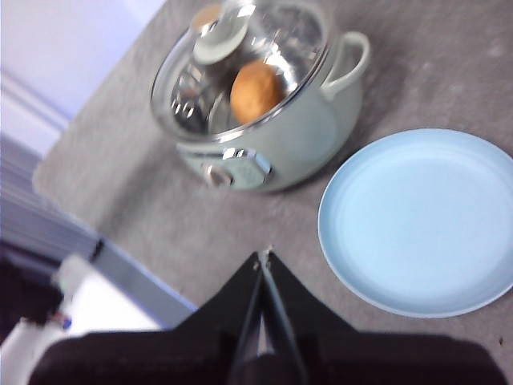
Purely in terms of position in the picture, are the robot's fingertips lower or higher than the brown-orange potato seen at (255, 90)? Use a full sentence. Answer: In the picture, the robot's fingertips appear lower than the brown-orange potato seen at (255, 90).
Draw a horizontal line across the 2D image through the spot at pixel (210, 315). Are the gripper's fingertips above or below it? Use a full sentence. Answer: In the 2D image, the gripper's fingertips are above the spot at pixel (210, 315).
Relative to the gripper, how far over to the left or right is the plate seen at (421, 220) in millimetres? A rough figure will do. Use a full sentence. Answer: With respect to the gripper tips, the lateral displacement of the plate seen at (421, 220) is 162 mm to the right.
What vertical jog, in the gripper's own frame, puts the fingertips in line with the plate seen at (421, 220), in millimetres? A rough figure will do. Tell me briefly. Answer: You'd move 89 mm down.
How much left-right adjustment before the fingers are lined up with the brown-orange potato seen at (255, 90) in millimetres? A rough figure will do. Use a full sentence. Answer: To line the gripper up with the brown-orange potato seen at (255, 90), it needs to move 8 mm to the left.
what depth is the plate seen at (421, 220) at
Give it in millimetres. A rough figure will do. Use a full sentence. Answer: In this image, the depth of the plate seen at (421, 220) is roughly 370 mm.
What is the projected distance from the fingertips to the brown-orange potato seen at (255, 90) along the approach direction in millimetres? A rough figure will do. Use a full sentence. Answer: Projected onto the approach axis, the distance from the fingertips to the brown-orange potato seen at (255, 90) comes to 336 mm.
